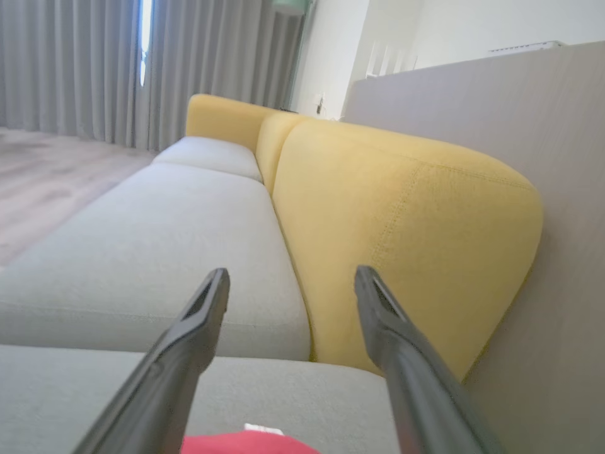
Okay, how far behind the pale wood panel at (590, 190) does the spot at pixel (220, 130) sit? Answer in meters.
2.08 metres

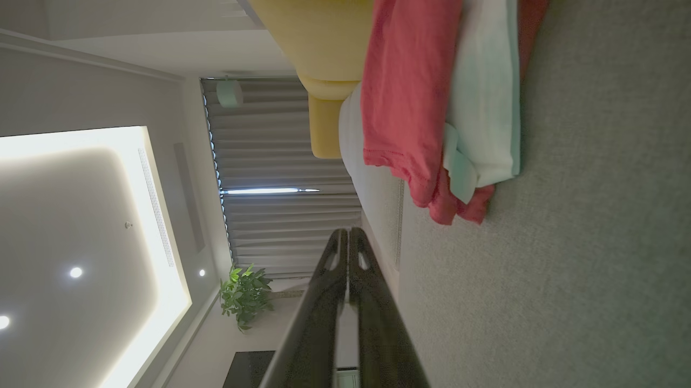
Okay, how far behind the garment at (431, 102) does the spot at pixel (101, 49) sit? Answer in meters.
1.64 metres

